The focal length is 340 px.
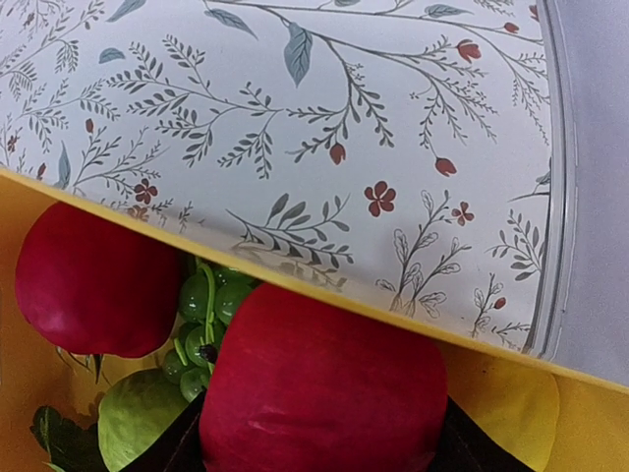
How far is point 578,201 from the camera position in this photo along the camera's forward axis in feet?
0.682

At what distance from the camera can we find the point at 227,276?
0.439 feet

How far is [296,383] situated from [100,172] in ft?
0.576

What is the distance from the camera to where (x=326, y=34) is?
0.535 feet

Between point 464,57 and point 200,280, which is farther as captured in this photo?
point 464,57

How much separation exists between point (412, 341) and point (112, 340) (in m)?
0.104

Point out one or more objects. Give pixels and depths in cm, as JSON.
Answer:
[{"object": "red ball", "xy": [324, 383], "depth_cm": 6.7}]

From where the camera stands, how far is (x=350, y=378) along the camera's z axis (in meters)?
0.068

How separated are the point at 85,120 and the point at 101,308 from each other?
0.457ft

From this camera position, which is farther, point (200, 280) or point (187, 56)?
point (187, 56)

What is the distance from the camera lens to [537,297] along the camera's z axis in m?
0.165

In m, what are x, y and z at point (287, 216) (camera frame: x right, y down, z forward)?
(-0.014, -0.009, 0.167)

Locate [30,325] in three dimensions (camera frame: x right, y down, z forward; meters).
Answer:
(-0.161, 0.052, 0.137)

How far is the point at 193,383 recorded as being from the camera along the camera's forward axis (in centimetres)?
12.6

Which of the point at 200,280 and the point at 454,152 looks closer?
the point at 200,280

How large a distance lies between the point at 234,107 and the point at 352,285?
111 millimetres

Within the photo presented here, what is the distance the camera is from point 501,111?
162 mm

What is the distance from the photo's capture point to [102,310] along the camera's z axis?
0.099 m
